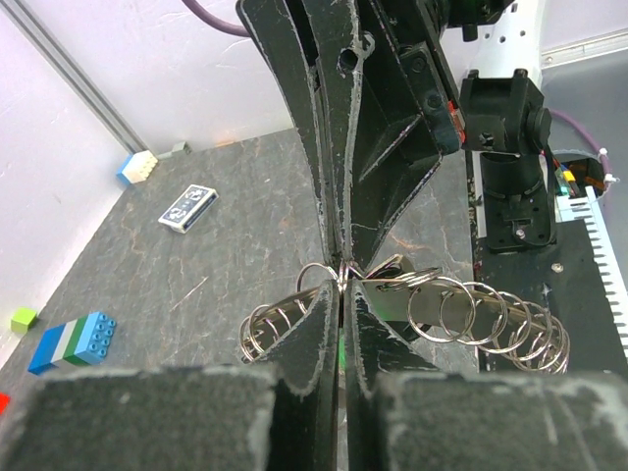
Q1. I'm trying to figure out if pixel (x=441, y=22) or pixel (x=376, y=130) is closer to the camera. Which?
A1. Pixel (x=376, y=130) is closer to the camera.

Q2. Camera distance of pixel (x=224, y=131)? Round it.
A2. Maybe 92 cm.

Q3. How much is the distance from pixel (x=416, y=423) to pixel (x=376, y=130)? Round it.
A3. Estimated: 16 cm.

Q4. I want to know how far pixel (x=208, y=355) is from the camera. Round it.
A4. 52 cm, roughly.

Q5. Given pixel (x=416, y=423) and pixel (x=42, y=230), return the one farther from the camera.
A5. The farther one is pixel (x=42, y=230).

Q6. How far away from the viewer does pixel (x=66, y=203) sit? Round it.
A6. Roughly 84 cm from the viewpoint.

